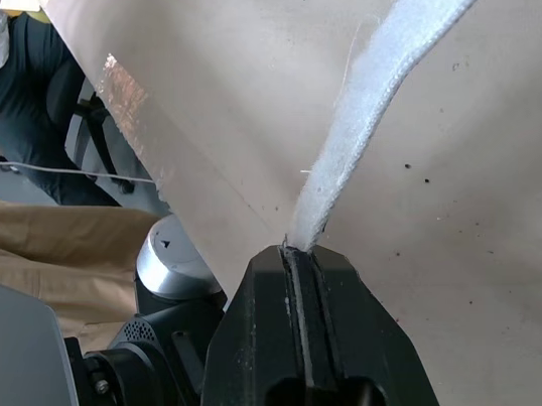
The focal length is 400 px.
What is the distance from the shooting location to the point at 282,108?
0.478 ft

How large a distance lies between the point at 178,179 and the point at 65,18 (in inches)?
9.71

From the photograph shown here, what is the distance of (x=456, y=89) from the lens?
10.3 centimetres

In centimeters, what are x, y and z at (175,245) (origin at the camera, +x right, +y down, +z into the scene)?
(-8.3, 3.7, 33.8)

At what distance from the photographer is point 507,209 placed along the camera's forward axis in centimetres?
9.1

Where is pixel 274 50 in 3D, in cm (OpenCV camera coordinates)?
(0.1, -5.9, 15.6)

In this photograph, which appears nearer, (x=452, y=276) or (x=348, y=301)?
(x=348, y=301)

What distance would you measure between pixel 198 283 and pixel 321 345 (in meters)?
0.276

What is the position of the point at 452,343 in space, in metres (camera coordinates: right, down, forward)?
(0.043, 0.033, 0.093)

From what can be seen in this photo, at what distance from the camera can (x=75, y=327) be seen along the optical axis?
2.153 ft

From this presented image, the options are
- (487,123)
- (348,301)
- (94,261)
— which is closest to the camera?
(348,301)

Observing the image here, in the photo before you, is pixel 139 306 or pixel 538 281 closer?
pixel 538 281

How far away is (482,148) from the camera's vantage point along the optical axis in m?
0.097

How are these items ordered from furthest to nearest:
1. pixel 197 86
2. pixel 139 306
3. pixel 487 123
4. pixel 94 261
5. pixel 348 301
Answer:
pixel 94 261, pixel 139 306, pixel 197 86, pixel 487 123, pixel 348 301

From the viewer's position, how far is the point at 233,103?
165 mm

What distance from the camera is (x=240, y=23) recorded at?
175mm

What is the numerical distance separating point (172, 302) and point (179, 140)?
0.628 feet

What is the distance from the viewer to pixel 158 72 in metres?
0.211

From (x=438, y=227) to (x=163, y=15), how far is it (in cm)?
19.3

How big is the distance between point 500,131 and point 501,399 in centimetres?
6.1

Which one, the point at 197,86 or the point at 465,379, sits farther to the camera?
the point at 197,86

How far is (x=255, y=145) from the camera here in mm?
151

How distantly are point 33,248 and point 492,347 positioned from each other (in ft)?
2.716
